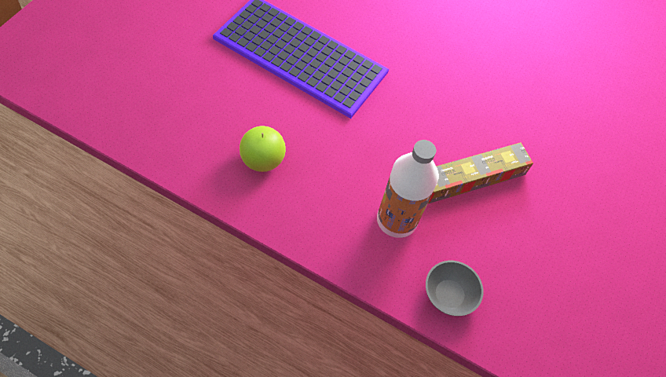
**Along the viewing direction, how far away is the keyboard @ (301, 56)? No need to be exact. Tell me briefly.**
Roughly 115 cm from the viewpoint.

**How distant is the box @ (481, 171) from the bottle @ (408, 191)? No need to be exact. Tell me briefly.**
Looks like 21 cm.

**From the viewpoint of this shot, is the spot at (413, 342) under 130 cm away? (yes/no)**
No.

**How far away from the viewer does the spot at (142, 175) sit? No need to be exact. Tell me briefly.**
Close to 102 cm.

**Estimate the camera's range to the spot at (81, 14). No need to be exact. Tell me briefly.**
Maybe 117 cm.

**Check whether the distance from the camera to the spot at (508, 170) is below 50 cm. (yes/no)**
No.

